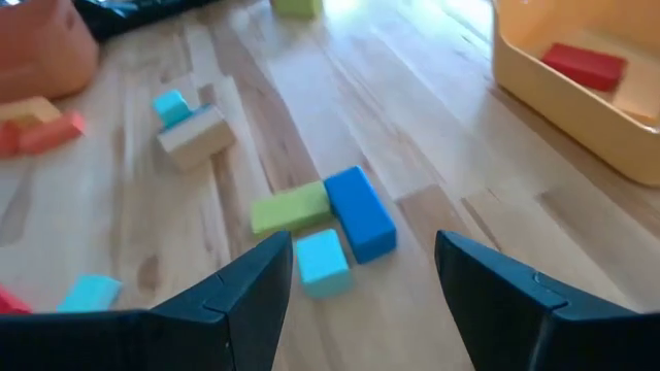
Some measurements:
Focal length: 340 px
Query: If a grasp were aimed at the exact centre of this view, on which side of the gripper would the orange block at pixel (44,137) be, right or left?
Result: Left.
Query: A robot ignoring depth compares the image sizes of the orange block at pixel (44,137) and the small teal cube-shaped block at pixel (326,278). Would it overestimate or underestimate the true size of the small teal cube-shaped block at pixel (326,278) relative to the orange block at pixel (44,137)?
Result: Overestimate.
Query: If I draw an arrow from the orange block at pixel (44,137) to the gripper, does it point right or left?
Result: Right.
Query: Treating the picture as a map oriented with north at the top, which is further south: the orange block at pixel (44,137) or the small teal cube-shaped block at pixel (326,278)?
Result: The small teal cube-shaped block.
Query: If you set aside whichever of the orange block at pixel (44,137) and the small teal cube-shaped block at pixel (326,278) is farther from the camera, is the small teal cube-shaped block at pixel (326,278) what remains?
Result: Yes.
